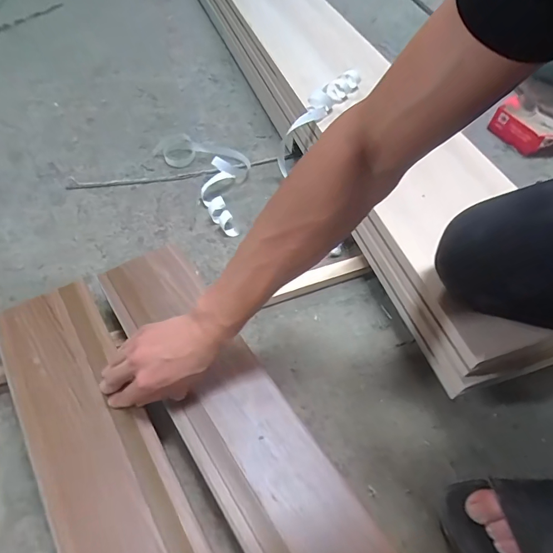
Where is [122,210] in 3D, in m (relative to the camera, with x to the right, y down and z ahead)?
(-0.277, -0.119, 0.729)

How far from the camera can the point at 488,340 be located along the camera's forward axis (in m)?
0.471

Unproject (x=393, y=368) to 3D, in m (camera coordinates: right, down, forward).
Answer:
(0.164, 0.129, 0.570)

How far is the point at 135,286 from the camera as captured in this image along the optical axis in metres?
0.557

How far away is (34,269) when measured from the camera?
639 mm

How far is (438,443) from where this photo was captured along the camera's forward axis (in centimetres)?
50.9

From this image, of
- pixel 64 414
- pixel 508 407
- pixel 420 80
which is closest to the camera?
pixel 420 80

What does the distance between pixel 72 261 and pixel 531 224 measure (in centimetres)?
63.7

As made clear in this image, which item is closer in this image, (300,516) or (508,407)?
(300,516)

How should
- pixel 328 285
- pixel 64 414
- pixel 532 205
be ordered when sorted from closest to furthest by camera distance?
pixel 532 205 → pixel 64 414 → pixel 328 285

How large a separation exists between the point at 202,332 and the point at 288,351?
0.201 metres

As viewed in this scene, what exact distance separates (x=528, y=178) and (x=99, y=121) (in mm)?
936

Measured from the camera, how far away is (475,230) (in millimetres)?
433

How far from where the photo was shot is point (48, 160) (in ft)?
2.603

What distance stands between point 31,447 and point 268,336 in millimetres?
311

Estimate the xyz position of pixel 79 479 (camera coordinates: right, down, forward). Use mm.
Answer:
(-205, 211, 422)

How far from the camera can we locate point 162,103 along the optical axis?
3.049ft

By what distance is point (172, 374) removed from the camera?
0.409m

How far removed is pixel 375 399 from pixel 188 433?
24.9cm

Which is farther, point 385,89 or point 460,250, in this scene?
point 460,250

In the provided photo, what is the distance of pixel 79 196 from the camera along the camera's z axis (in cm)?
74.5

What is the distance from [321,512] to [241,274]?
10.12 inches

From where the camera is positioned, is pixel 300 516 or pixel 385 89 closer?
pixel 385 89
